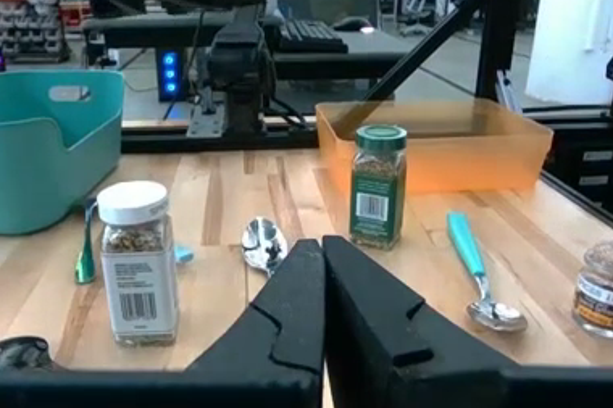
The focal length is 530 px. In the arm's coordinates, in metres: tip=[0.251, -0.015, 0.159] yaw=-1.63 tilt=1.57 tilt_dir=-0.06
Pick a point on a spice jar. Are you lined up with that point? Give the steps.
Spice jar: pixel (136, 260)
Where the gripper would land if lowered vertically: below the image
Gap right in the image: about -0.099 m
Gap up in the image: about 0.198 m
Image right, in the arm's axes = (cos(yaw), sin(yaw)) = (cos(-1.63), sin(-1.63)) = (-0.059, -0.998)
Image up, in the arm's axes = (-sin(yaw), cos(yaw)) = (0.998, -0.059)
Move = gap right * image right + gap up * image up = -0.099 * (-0.059, -0.998) + 0.198 * (0.998, -0.059) = (0.203, 0.087) m
Target = tip + move = (0.251, -0.015) + (0.203, 0.087) = (0.454, 0.072) m
Distance to move = sqrt(0.203^2 + 0.087^2) = 0.221 m
Lined up (within 0.02 m)? 0.221 >= 0.02, so no
